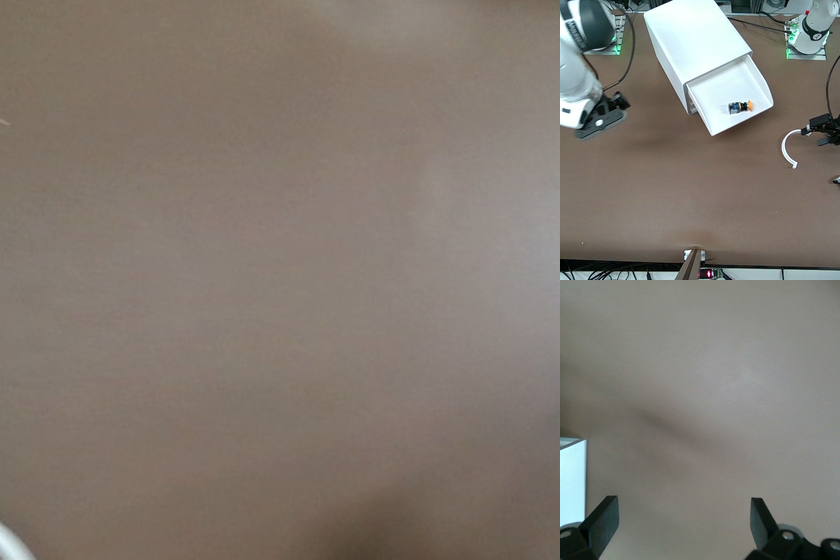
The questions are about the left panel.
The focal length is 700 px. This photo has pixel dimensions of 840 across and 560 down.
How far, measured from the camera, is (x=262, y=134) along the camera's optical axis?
0.52 metres

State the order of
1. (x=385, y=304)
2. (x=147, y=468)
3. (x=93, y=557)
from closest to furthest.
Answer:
(x=93, y=557) → (x=147, y=468) → (x=385, y=304)

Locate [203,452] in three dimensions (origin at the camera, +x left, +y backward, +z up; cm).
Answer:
(4.9, -44.2, -11.1)

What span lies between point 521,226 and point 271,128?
0.939ft

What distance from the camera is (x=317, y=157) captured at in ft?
1.78

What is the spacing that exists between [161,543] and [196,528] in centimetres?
2.4

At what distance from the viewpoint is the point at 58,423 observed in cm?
39.4

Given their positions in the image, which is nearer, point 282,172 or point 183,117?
point 183,117

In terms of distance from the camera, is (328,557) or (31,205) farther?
(328,557)

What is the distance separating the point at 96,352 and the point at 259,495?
14.5cm

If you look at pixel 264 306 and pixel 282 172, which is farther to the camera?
pixel 282 172

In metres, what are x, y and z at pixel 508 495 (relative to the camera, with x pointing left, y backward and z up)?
(-0.200, -0.597, -0.189)

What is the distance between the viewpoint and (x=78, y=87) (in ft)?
1.45

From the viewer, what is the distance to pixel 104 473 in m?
0.40

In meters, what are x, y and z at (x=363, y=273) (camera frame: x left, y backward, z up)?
(-0.065, -0.548, 0.004)

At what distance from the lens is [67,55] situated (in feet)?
1.45

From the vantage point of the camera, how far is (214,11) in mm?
513

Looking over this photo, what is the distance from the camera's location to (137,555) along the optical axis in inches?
15.93

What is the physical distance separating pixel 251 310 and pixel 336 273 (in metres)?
0.08

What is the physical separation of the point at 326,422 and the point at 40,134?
0.27 meters

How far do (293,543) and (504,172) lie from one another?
1.328ft

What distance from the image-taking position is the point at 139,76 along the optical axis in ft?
1.53

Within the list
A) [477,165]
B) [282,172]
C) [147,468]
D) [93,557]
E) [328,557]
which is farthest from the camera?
[477,165]
